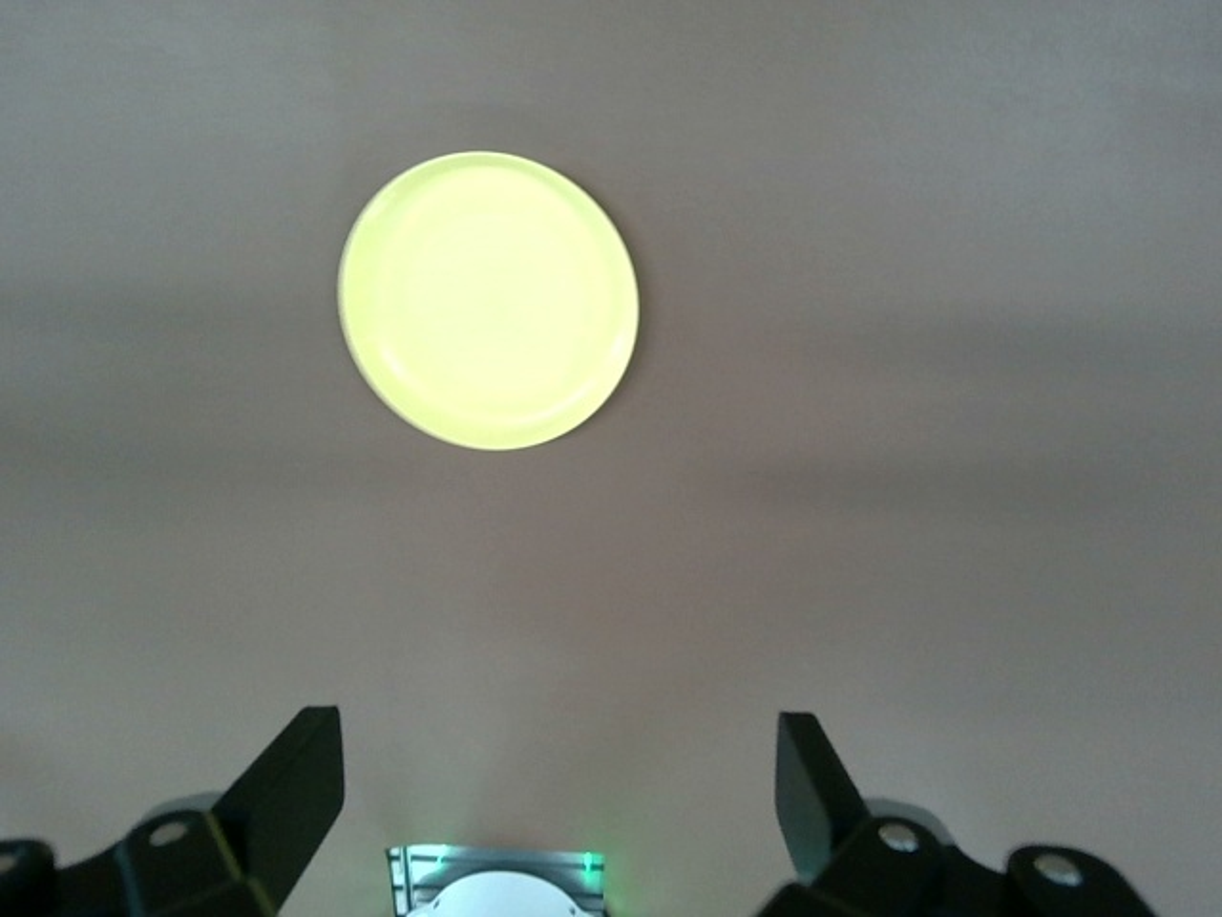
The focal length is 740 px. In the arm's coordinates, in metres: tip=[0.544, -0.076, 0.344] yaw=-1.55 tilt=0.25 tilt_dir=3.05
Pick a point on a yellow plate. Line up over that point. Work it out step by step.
Yellow plate: at (489, 285)
Spot straight below the gripper: (606, 369)
Gap right in the picture ≈ -0.074 m
Gap up in the picture ≈ 0.054 m
Picture right, in the arm's axes = (cos(yaw), sin(yaw)) = (cos(-1.55), sin(-1.55)) = (0.021, -1.000)
Picture up, in the arm's axes = (-sin(yaw), cos(yaw)) = (1.000, 0.021)
Move = gap right * picture right + gap up * picture up = -0.074 * (0.021, -1.000) + 0.054 * (1.000, 0.021) = (0.052, 0.075) m
Target = tip + move = (0.544, -0.076) + (0.052, 0.075) = (0.596, -0.001) m
Distance to move = sqrt(0.052^2 + 0.075^2) = 0.091 m
Lined up to begin with (within 0.02 m)? 0.091 >= 0.02, so no
